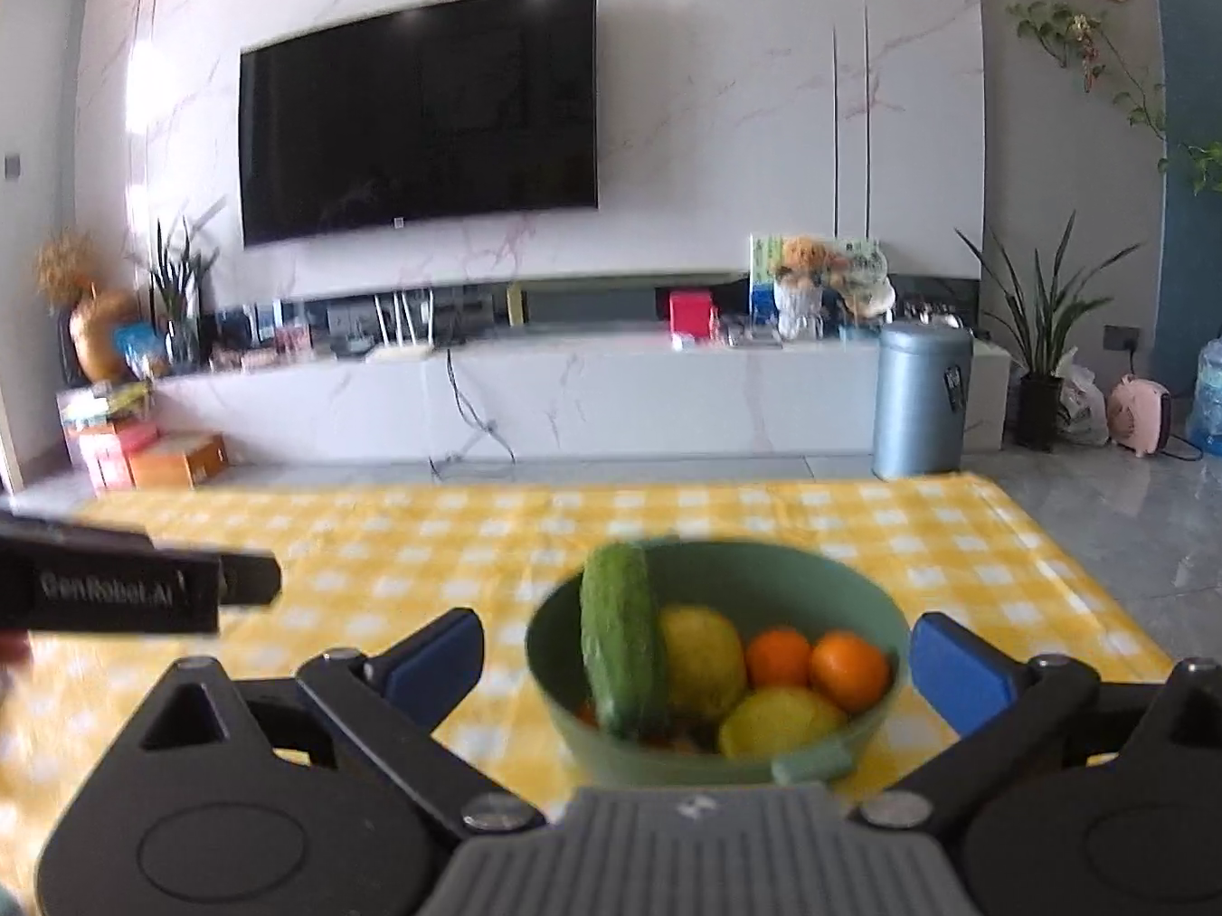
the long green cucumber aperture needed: 3.7 centimeters
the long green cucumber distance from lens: 29.1 centimeters
